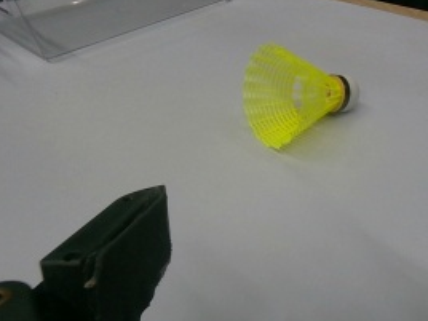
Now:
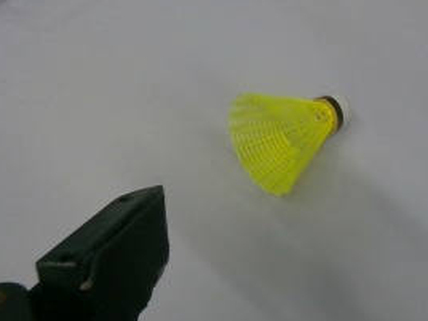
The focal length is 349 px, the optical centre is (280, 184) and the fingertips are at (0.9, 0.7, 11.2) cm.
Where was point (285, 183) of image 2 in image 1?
[287, 137]
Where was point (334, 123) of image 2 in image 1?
[341, 99]
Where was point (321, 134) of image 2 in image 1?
[327, 105]
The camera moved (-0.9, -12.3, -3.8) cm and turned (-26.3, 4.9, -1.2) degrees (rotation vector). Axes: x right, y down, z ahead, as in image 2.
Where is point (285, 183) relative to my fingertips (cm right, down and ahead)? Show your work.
Same point in image 1: (287, 137)
Lens distortion: small
With the camera's turn undone = (287, 137) rotated by (26.3, -4.9, 1.2) degrees = (258, -52)
Shift in y = -52 − 183 = -235 px
Pixels from centre = -52 − 184 = -236 px
Depth = (focal length × move down − pixels from centre × move ahead) ÷ shift = (349 × (-12.3) − (-236) × (-3.8)) ÷ (-235) = (-4292.7 − 896.8) ÷ (-235) = -5189.5 ÷ (-235) = 22.1 cm
Right of the camera = (x − centre x) × depth ÷ focal length = (285 − 280) × 22.1 ÷ 349 = 0.3 cm
Down from the camera = (y − centre y) × depth ÷ focal length = (183 − 184) × 22.1 ÷ 349 = -0.1 cm
Offset = (right, down, depth) − fingertips = (0.3, -0.1, 22.1) − (0.9, 0.7, 11.2) = (-0.6, -0.8, 10.9) cm
If I closed now, would that point be between the fingertips? no
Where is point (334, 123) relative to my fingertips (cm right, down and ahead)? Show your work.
Same point in image 1: (341, 99)
Lens distortion: small
With the camera's turn undone = (341, 99) rotated by (26.3, -4.9, 1.2) degrees = (326, -104)
Shift in y = -104 − 123 = -227 px
Pixels from centre = -104 − 184 = -288 px
Depth = (focal length × move down − pixels from centre × move ahead) ÷ shift = (349 × (-12.3) − (-288) × (-3.8)) ÷ (-227) = (-4292.7 − 1094.4) ÷ (-227) = -5387.1 ÷ (-227) = 23.7 cm
Right of the camera = (x − centre x) × depth ÷ focal length = (334 − 280) × 23.7 ÷ 349 = 3.7 cm
Down from the camera = (y − centre y) × depth ÷ focal length = (123 − 184) × 23.7 ÷ 349 = -4.1 cm
Offset = (right, down, depth) − fingertips = (3.7, -4.1, 23.7) − (0.9, 0.7, 11.2) = (2.8, -4.8, 12.5) cm
If I closed now, would that point be between the fingertips? no
